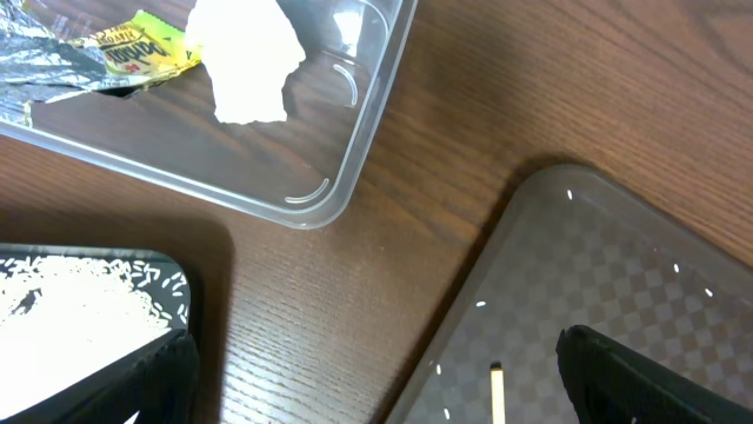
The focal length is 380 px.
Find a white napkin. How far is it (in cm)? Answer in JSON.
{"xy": [241, 31], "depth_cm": 22.0}
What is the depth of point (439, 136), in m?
0.269
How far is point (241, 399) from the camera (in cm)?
24.1
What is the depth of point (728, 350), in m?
0.273
